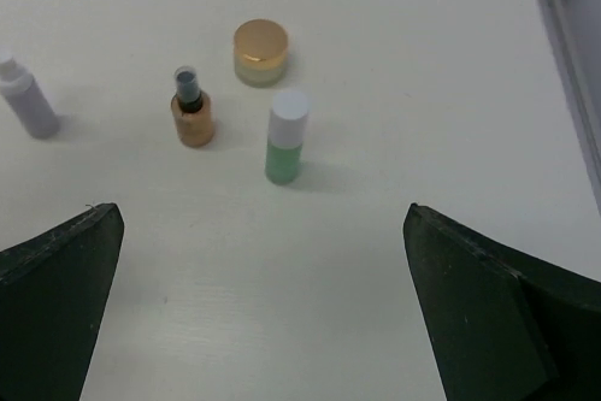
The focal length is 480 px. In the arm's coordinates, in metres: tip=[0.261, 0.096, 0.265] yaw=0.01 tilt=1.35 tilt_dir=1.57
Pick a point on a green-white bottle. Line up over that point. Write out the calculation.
Green-white bottle: pixel (289, 113)
Where the gripper would land: (252, 331)
Gap right in the image ≈ 0.024 m
Gap up in the image ≈ 0.139 m
Image right, in the arm's axes = (cos(yaw), sin(yaw)) = (cos(0.01), sin(0.01)) = (1.000, 0.010)
Image up, in the arm's axes = (-sin(yaw), cos(yaw)) = (-0.010, 1.000)
Move = gap right * image right + gap up * image up = 0.024 * (1.000, 0.010) + 0.139 * (-0.010, 1.000) = (0.023, 0.139) m
New position = tip + move = (0.261, 0.096) + (0.023, 0.139) = (0.284, 0.235) m
Distance to move = sqrt(0.023^2 + 0.139^2) = 0.141 m
Lined up before the move (within 0.02 m)? 0.141 >= 0.02, so no
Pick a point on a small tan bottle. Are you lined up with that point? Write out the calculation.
Small tan bottle: pixel (189, 105)
Where the gripper would land: (252, 331)
Gap right in the image ≈ -0.058 m
Gap up in the image ≈ 0.178 m
Image right, in the arm's axes = (cos(yaw), sin(yaw)) = (cos(0.01), sin(0.01)) = (1.000, 0.010)
Image up, in the arm's axes = (-sin(yaw), cos(yaw)) = (-0.010, 1.000)
Move = gap right * image right + gap up * image up = -0.058 * (1.000, 0.010) + 0.178 * (-0.010, 1.000) = (-0.060, 0.177) m
New position = tip + move = (0.261, 0.096) + (-0.060, 0.177) = (0.201, 0.273) m
Distance to move = sqrt((-0.060)^2 + 0.177^2) = 0.187 m
Lined up (within 0.02 m)? 0.187 >= 0.02, so no
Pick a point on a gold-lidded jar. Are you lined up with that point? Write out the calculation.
Gold-lidded jar: pixel (259, 39)
Where the gripper would land: (252, 331)
Gap right in the image ≈ 0.003 m
Gap up in the image ≈ 0.271 m
Image right, in the arm's axes = (cos(yaw), sin(yaw)) = (cos(0.01), sin(0.01)) = (1.000, 0.010)
Image up, in the arm's axes = (-sin(yaw), cos(yaw)) = (-0.010, 1.000)
Move = gap right * image right + gap up * image up = 0.003 * (1.000, 0.010) + 0.271 * (-0.010, 1.000) = (0.000, 0.271) m
New position = tip + move = (0.261, 0.096) + (0.000, 0.271) = (0.261, 0.367) m
Distance to move = sqrt(0.000^2 + 0.271^2) = 0.271 m
Lined up (within 0.02 m)? 0.271 >= 0.02, so no
